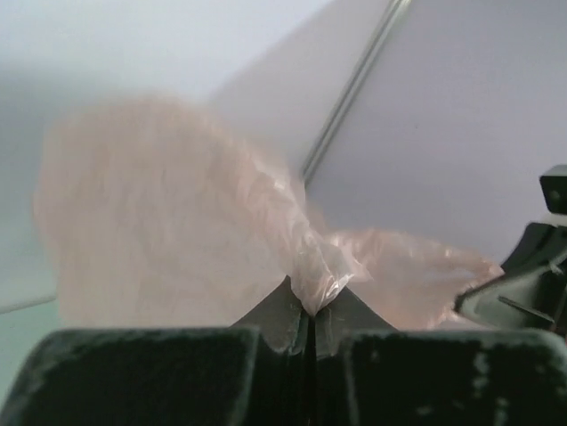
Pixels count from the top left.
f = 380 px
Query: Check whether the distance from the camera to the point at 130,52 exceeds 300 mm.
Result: Yes.
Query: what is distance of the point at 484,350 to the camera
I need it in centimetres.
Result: Its depth is about 3.1 cm.
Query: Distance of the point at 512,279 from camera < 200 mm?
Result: No.
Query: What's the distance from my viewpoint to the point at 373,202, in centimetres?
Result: 93.9 cm.
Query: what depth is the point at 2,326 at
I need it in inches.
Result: About 27.7 in from the camera.
